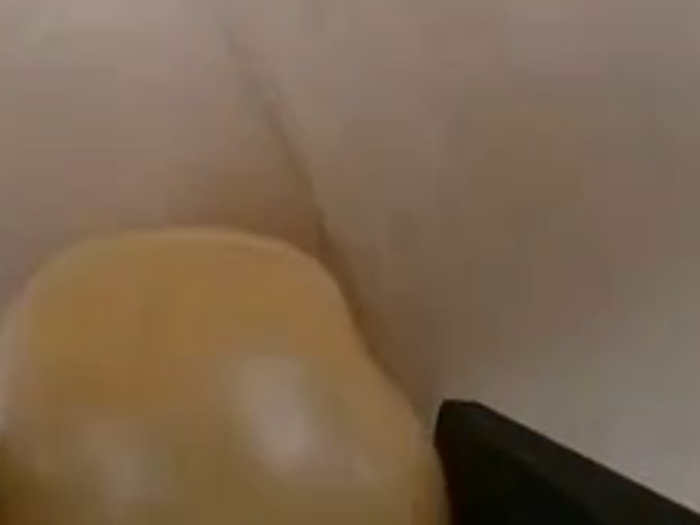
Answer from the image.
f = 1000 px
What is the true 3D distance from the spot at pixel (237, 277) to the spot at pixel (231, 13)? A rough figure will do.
The spot at pixel (237, 277) and the spot at pixel (231, 13) are 0.03 meters apart.

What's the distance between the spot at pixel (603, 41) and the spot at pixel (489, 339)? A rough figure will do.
In the real scene, the spot at pixel (603, 41) and the spot at pixel (489, 339) are separated by 0.03 meters, point to point.

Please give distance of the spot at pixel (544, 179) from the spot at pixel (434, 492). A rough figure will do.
The estimated distance from the spot at pixel (434, 492) to the spot at pixel (544, 179) is 0.03 meters.

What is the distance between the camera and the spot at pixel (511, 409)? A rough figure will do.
The z-distance from the camera to the spot at pixel (511, 409) is 0.11 meters.

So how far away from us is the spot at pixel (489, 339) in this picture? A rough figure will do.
Judging by eye, the spot at pixel (489, 339) is 0.11 meters from the camera.

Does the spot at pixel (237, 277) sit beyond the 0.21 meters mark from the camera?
No

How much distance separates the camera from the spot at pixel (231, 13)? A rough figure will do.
The distance between the lens and the spot at pixel (231, 13) is 0.10 meters.

